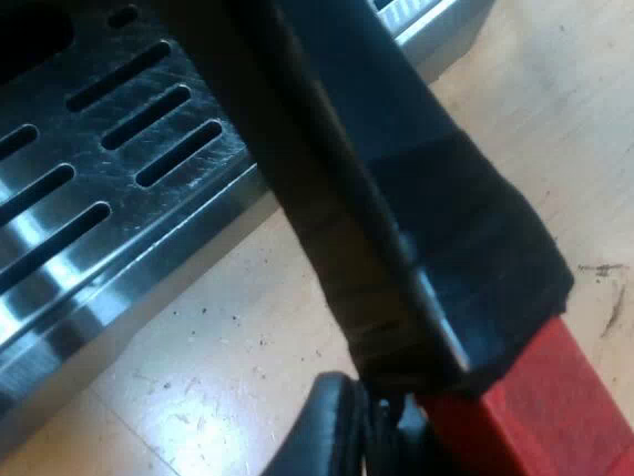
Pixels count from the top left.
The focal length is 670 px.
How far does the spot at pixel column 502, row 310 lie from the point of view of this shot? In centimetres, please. About 7.8 centimetres.
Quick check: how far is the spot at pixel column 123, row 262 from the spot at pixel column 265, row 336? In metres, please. About 0.081 metres.
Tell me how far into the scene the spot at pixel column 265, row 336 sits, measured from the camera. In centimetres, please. About 28.7 centimetres.
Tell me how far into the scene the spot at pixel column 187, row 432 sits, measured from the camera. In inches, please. About 10.3 inches.
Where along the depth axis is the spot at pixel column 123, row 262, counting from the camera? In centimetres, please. About 22.8 centimetres.
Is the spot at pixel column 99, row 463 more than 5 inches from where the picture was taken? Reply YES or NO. YES.
